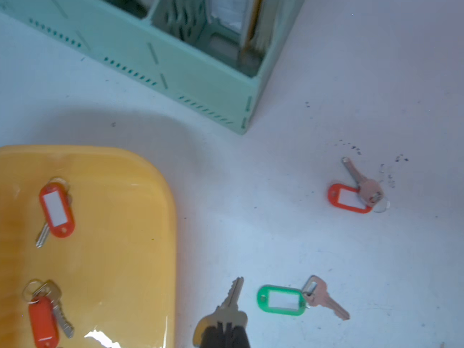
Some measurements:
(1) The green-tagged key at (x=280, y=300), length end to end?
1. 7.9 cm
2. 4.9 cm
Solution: 2
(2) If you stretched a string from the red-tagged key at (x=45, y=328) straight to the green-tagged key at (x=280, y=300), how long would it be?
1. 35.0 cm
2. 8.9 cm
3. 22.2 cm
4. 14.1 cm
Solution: 3
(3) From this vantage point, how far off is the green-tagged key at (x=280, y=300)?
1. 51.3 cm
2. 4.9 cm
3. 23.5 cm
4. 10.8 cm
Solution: 3
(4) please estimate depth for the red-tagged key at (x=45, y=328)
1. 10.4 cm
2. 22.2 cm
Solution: 2
